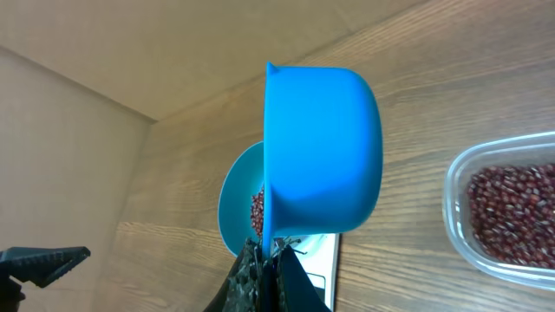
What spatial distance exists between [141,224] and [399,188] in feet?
2.494

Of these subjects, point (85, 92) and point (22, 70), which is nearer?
point (22, 70)

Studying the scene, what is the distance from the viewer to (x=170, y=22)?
56.9 centimetres

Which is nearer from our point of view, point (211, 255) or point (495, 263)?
point (495, 263)

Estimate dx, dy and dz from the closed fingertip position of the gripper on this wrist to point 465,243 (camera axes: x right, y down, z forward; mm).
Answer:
(162, 41, 142)

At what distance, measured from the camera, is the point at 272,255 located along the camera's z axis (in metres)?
0.081

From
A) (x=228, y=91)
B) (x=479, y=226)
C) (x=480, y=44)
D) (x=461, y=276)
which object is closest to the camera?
(x=479, y=226)

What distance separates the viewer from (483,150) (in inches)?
9.87

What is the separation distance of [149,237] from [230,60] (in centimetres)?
52.9

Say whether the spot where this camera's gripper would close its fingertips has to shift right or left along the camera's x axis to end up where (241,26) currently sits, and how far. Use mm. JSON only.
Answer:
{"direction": "left", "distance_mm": 65}

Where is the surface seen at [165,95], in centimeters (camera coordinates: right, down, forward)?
(-33.5, -18.0, 85.7)

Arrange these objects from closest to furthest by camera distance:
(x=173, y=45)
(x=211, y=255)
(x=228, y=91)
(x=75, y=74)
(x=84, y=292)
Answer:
(x=211, y=255)
(x=173, y=45)
(x=228, y=91)
(x=75, y=74)
(x=84, y=292)

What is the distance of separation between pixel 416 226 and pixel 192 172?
568 millimetres

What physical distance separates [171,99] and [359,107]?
854mm

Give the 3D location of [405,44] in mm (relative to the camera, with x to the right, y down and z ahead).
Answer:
(202, -171, 434)

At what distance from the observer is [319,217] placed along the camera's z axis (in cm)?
11.0

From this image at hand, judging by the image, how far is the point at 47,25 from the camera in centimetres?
63.1

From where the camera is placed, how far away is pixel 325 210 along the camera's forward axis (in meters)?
0.109

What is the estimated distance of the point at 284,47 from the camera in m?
0.587

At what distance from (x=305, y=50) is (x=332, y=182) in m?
0.533

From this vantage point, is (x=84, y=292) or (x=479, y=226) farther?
(x=84, y=292)

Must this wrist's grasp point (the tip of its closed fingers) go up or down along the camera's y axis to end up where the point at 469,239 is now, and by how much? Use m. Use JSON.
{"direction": "down", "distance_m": 0.039}

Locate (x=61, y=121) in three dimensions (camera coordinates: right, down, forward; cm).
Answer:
(-66.7, -10.2, 86.9)

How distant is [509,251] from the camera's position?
9.23 inches

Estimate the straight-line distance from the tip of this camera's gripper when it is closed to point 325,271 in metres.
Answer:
0.307

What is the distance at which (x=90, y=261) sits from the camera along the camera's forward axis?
906 millimetres

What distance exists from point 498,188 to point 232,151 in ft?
1.636
